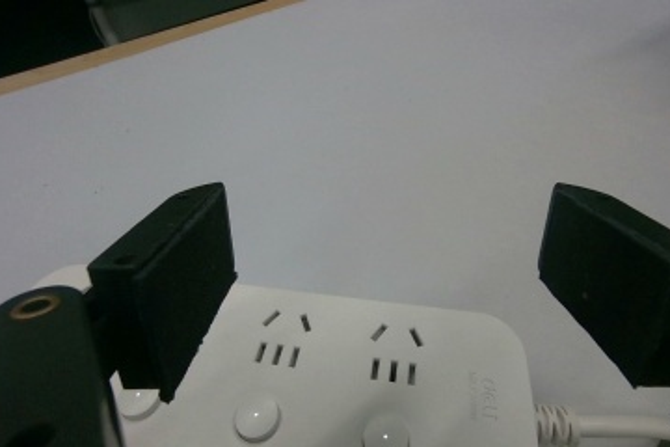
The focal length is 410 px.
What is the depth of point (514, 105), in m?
0.32
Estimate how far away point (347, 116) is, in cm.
32.1
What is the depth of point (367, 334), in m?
0.15
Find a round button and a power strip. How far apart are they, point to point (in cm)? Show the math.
Round button: at (255, 418), depth ≈ 13.3 cm
Power strip: at (324, 371), depth ≈ 14.4 cm
Gap in the image plane ≈ 2.5 cm
Depth gap = 14.4 - 13.3 = 1.1 cm
Distance = sqrt(gap in the image plane^2 + depth gap^2) = sqrt(2.5^2 + 1.1^2) = 2.7 cm
